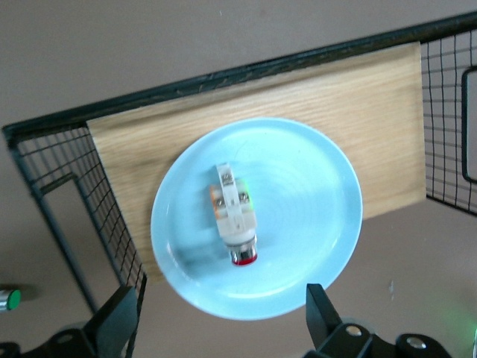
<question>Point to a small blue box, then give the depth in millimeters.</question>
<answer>Can't see any small blue box.</answer>
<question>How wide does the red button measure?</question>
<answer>Roughly 30mm.</answer>
